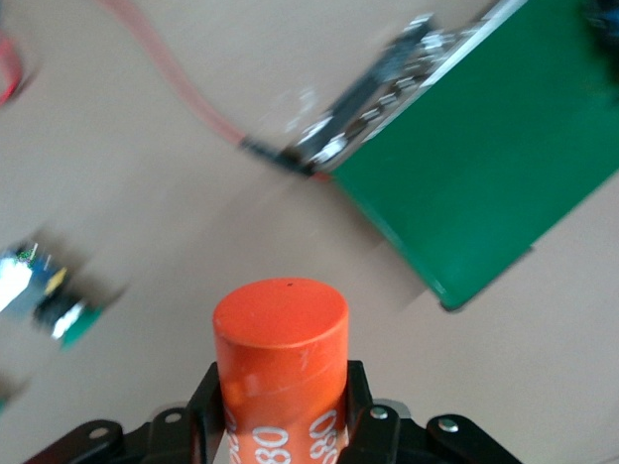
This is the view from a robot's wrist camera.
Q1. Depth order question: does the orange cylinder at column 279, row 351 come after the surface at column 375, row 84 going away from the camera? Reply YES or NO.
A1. NO.

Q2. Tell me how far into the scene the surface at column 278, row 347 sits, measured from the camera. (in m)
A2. 0.109 m.

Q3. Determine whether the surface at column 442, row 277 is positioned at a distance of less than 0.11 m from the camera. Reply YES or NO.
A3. NO.

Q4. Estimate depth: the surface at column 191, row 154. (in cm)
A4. 28.7 cm.

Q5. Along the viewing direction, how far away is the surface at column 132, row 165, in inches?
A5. 11.1 in.

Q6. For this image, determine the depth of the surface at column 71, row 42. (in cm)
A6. 25.1 cm.

